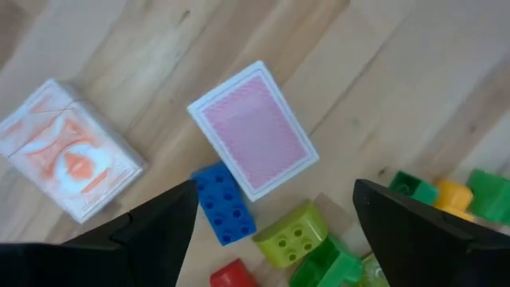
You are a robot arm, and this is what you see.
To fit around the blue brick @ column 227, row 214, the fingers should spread 0.031 m.
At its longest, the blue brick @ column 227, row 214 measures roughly 0.064 m.
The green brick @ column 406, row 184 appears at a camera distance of 0.223 m.
